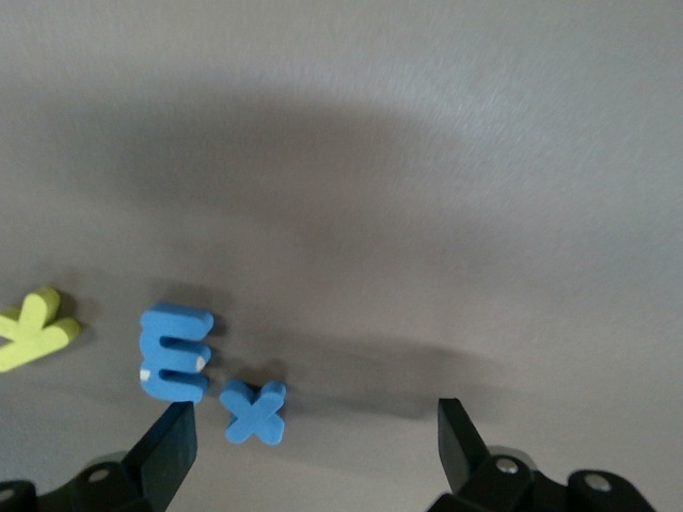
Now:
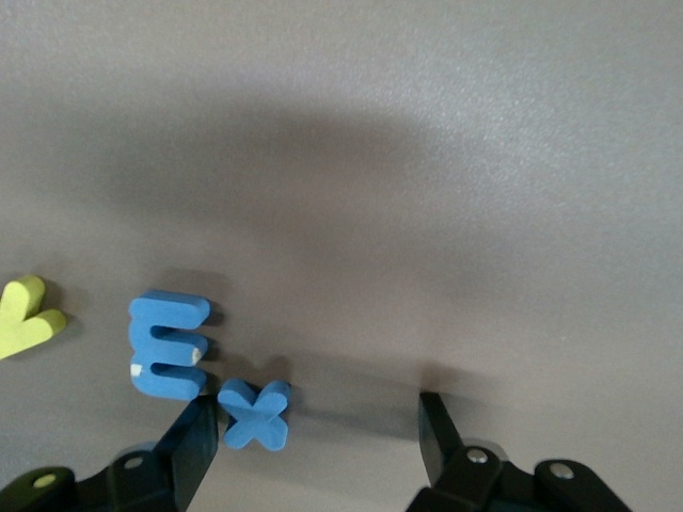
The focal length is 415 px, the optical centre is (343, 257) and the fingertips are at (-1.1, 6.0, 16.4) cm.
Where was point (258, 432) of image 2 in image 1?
[257, 428]
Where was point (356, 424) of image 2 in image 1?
[361, 407]
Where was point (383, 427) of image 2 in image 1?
[387, 409]
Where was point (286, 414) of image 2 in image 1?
[283, 411]
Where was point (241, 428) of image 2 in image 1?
[241, 424]
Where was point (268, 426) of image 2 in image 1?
[266, 422]
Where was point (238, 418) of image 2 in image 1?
[238, 416]
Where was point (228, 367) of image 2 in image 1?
[231, 370]
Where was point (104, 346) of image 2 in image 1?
[115, 351]
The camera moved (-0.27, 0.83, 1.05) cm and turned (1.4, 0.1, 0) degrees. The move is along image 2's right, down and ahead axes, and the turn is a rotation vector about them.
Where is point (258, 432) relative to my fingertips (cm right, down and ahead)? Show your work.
Same point in image 1: (257, 428)
Lens distortion: small
Without the rotation = (257, 428) rotated by (-1.4, -0.1, 0) degrees = (255, 440)
Parallax in y = 440 - 432 = 8 px, too small to triangulate
Estimated depth ≈ 14.5 cm
Right of the camera = (x - centre x) × depth / focal length = (258 - 343) × 14.5 / 415 = -3.0 cm
Down from the camera = (y - centre y) × depth / focal length = (432 - 257) × 14.5 / 415 = 6.1 cm
Offset = (right, down, depth) - fingertips = (-3.0, 6.1, 14.5) - (-1.1, 6.0, 16.4) = (-1.9, 0.1, -1.9) cm
Between the fingers? yes
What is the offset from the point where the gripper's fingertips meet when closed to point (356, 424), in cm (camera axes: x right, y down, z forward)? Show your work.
Same point in image 1: (361, 407)
Lens distortion: small
Without the rotation = (361, 407) rotated by (-1.4, -0.1, 0) degrees = (360, 419)
Parallax in y = 419 - 424 = -5 px, too small to triangulate
Estimated depth ≈ 15.1 cm
Right of the camera = (x - centre x) × depth / focal length = (356 - 343) × 15.1 / 415 = 0.5 cm
Down from the camera = (y - centre y) × depth / focal length = (424 - 257) × 15.1 / 415 = 6.1 cm
Offset = (right, down, depth) - fingertips = (0.5, 6.1, 15.1) - (-1.1, 6.0, 16.4) = (1.6, 0.1, -1.3) cm
Between the fingers? yes
